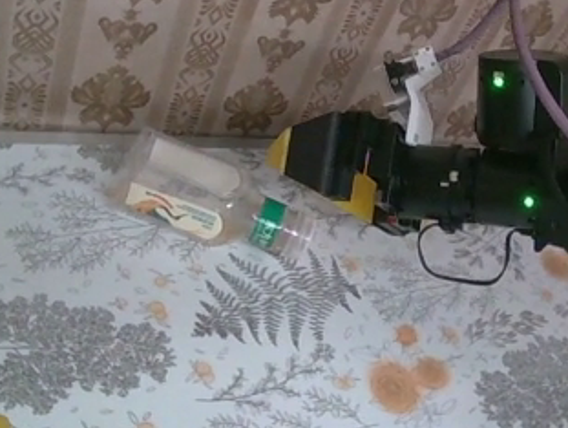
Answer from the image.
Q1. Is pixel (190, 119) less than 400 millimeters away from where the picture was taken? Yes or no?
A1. no

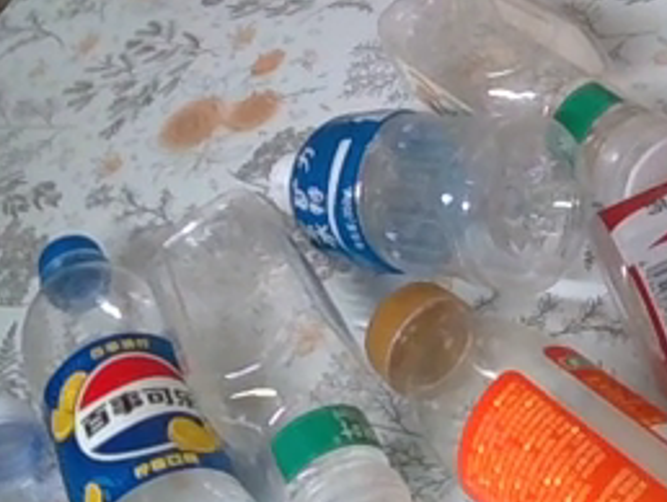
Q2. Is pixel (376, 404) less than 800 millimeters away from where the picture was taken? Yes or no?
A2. yes

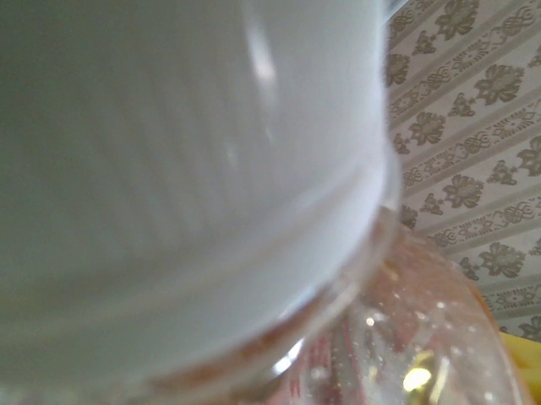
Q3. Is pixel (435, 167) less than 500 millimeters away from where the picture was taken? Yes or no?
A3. no

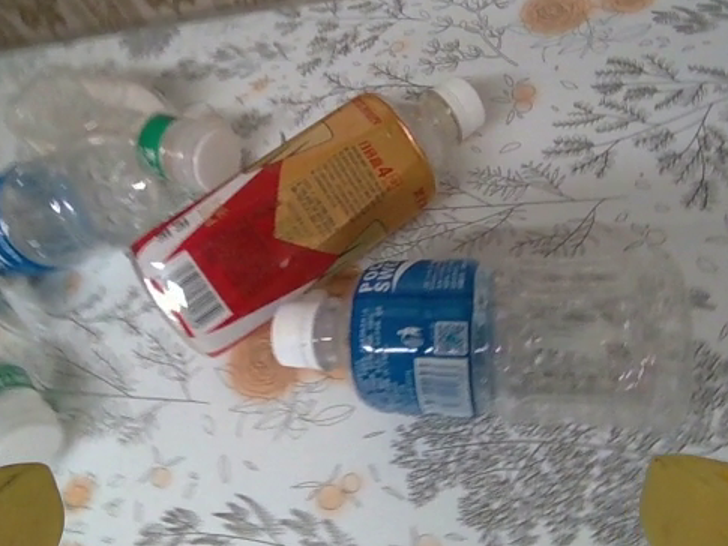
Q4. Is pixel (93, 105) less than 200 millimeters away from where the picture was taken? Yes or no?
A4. no

